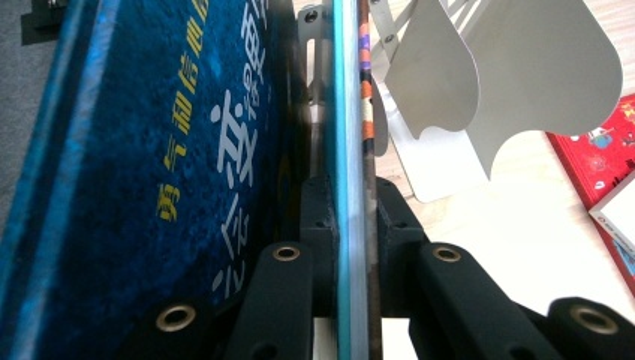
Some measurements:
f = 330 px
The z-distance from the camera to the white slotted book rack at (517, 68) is 27.0 cm.
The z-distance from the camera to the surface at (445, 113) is 27.4 cm.
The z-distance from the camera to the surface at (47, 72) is 108.4 cm.
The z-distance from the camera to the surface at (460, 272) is 6.6 cm.
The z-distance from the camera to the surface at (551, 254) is 33.5 cm.
